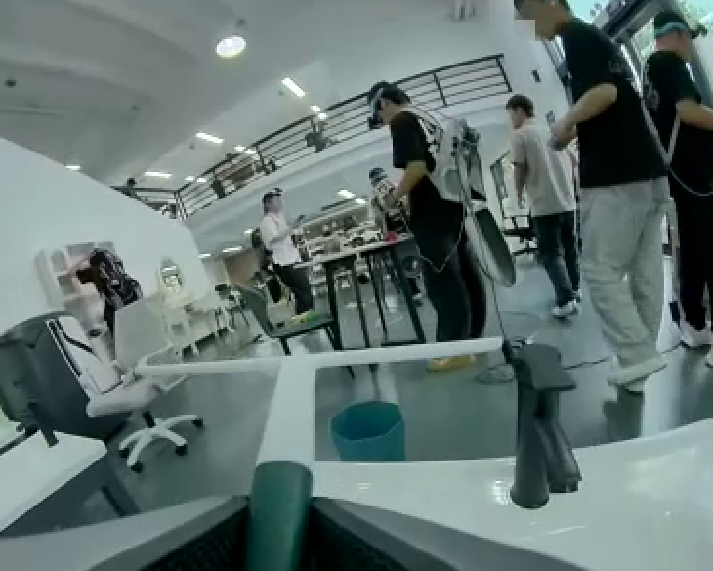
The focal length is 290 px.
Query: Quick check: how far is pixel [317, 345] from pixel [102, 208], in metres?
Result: About 3.322 metres apart.
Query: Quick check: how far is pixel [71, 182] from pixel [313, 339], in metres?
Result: About 3.540 metres apart.
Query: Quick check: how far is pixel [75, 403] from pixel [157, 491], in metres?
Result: About 1.050 metres apart.
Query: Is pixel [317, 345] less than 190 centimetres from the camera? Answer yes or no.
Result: No
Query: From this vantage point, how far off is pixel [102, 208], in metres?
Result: It's about 2.957 metres away.
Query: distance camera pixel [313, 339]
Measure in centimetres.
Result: Approximately 281.1 centimetres.
